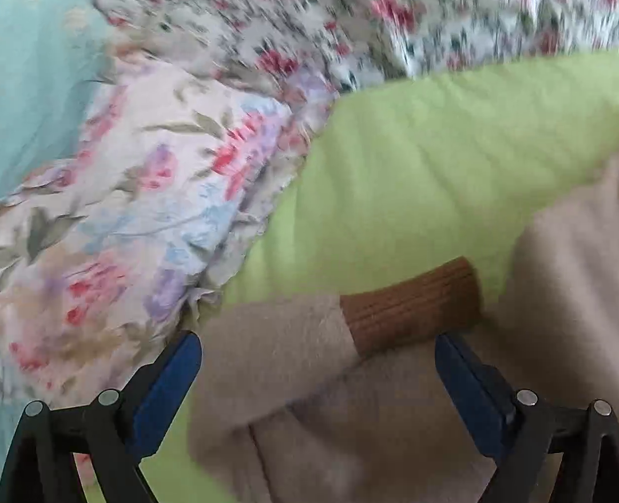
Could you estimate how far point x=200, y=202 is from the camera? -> 22.3 cm.
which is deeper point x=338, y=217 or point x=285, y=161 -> Point x=285, y=161.
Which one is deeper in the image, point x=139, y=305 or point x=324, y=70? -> Point x=324, y=70.
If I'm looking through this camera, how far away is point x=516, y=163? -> 17.4 cm.
